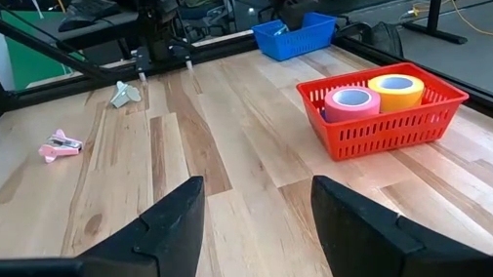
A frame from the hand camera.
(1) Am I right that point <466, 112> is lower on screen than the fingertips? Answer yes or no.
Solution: no
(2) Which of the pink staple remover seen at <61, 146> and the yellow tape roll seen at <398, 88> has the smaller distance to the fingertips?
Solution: yellow tape roll
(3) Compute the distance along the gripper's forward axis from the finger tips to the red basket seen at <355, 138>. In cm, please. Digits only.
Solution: 22.0
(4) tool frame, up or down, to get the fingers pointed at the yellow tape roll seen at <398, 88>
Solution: down
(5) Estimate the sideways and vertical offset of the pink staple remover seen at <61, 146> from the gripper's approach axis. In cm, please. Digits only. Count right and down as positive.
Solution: [-26.4, 12.7]
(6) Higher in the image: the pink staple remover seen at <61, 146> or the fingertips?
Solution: the pink staple remover seen at <61, 146>
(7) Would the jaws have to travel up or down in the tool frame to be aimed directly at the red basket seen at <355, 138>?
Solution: down
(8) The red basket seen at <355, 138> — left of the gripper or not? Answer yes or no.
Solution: no
